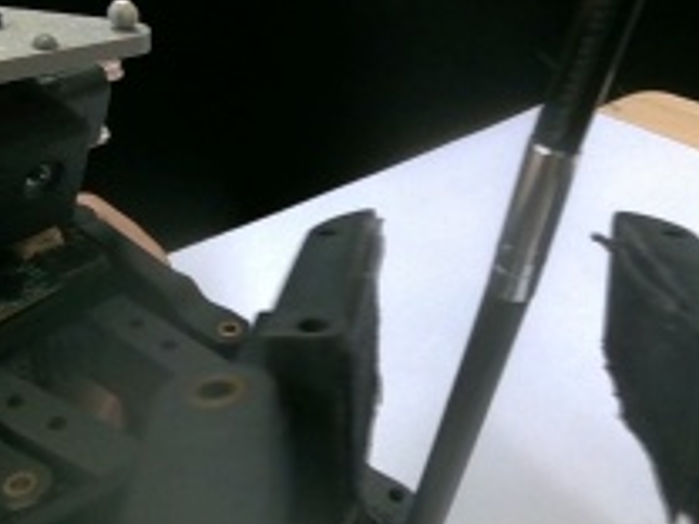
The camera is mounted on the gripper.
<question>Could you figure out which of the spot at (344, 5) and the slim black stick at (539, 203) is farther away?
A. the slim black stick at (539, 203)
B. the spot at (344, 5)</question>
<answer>B</answer>
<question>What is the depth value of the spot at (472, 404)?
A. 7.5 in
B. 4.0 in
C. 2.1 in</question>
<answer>B</answer>
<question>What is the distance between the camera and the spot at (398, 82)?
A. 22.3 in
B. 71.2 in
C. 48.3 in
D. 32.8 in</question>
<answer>C</answer>
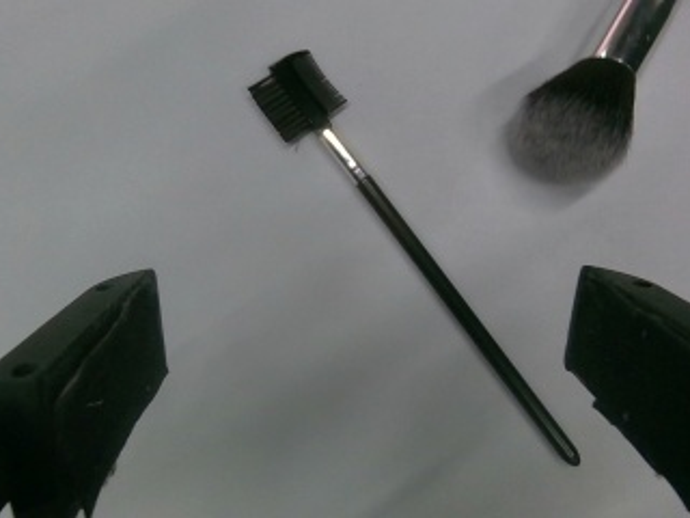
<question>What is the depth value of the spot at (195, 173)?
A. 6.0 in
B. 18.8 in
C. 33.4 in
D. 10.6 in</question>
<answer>A</answer>
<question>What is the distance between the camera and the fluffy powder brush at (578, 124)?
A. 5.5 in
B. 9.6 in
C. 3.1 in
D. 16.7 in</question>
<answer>A</answer>
